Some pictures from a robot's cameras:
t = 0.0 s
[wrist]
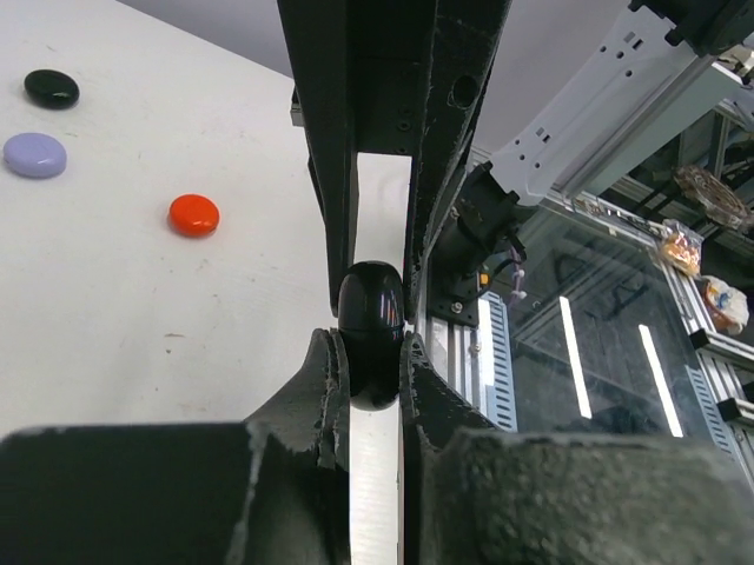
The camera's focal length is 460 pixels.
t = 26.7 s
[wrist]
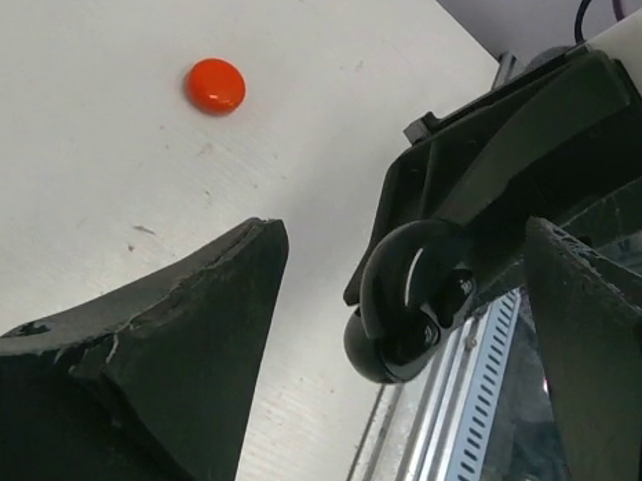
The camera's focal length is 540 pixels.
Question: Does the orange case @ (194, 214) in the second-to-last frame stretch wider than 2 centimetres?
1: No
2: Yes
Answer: 2

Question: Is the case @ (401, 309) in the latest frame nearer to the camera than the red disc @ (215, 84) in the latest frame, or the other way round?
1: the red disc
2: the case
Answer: 2

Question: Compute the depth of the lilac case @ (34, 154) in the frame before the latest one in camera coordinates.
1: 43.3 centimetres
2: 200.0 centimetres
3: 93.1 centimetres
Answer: 1

